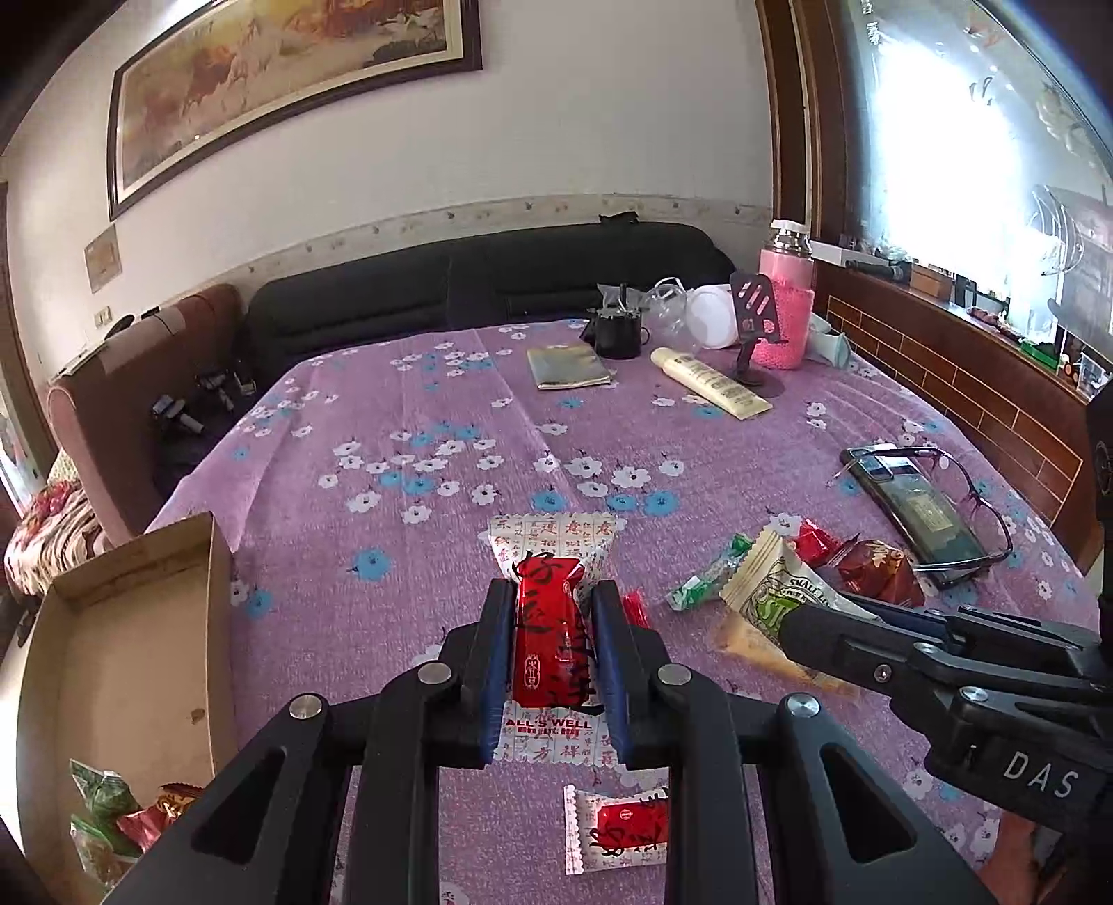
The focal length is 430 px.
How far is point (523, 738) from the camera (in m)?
0.088
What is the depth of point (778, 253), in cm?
39.4
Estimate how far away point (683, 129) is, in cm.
122.0
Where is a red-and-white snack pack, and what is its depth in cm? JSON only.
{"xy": [609, 834], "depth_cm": 11.7}
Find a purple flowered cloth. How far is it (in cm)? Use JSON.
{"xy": [361, 485], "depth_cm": 31.8}
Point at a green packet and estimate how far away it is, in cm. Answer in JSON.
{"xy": [709, 583], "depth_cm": 20.9}
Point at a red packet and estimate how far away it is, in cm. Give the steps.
Location: (550, 636)
Endpoints: (515, 631), (586, 631)
Span in pixels = 586 - 515 = 71 px
Physical span ≈ 1.8 cm
Distance = focal length · physical span / span in pixels = 430 · 1.8 / 71 = 10.9 cm
